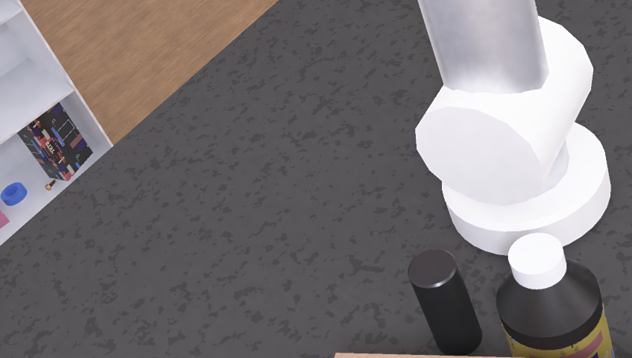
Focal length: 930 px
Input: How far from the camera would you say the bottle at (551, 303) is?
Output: 0.514 meters
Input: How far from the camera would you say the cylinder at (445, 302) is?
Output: 0.593 meters
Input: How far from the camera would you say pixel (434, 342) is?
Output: 0.648 meters
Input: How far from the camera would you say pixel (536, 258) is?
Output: 0.512 meters
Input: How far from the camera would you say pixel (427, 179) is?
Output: 0.769 meters
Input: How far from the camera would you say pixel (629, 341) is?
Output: 0.597 meters
